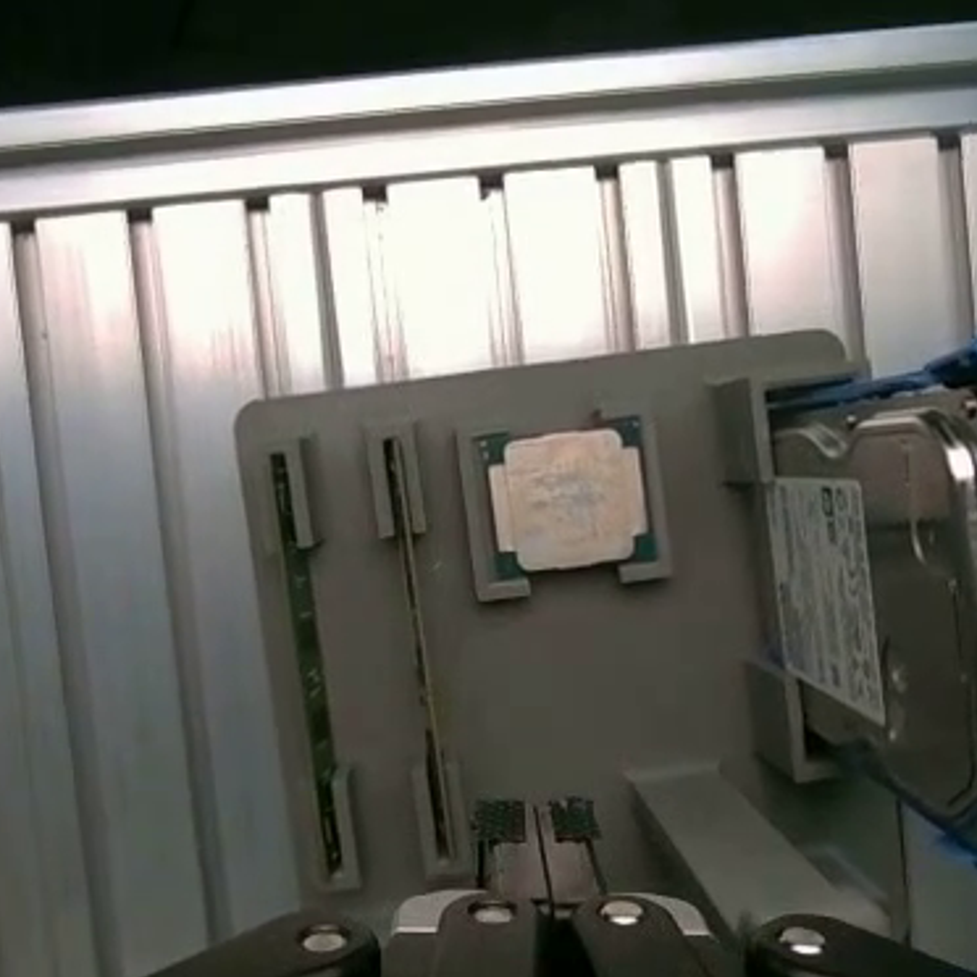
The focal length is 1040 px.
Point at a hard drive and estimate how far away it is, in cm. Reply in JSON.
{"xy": [931, 639], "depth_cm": 22.6}
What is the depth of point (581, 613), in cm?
34.9
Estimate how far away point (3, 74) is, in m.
1.128
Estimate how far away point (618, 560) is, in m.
0.336
